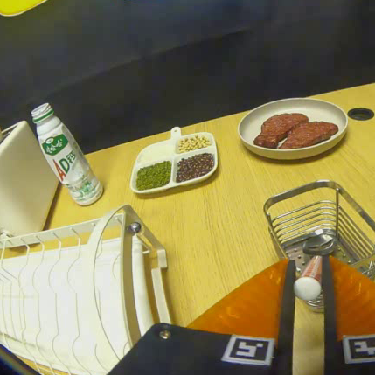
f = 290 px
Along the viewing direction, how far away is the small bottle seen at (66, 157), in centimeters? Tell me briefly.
The range from the camera to the small bottle seen at (66, 157) is 43.5 cm.
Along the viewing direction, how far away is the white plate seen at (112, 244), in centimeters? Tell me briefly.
The range from the camera to the white plate seen at (112, 244) is 37.9 cm.
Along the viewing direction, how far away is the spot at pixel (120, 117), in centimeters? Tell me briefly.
The range from the camera to the spot at pixel (120, 117) is 73.6 cm.
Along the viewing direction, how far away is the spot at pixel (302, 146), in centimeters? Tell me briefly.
The range from the camera to the spot at pixel (302, 146) is 39.3 cm.
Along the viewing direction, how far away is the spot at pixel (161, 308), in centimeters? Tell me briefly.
The range from the camera to the spot at pixel (161, 308) is 27.8 cm.
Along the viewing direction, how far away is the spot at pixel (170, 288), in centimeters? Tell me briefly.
The range from the camera to the spot at pixel (170, 288) is 31.2 cm.
